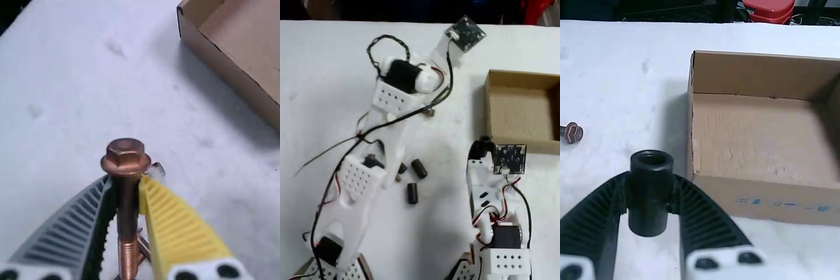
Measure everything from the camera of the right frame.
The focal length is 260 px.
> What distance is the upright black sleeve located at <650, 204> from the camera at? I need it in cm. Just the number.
11.9
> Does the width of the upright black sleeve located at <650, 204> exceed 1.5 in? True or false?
false
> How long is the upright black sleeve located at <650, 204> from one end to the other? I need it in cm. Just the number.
4.1
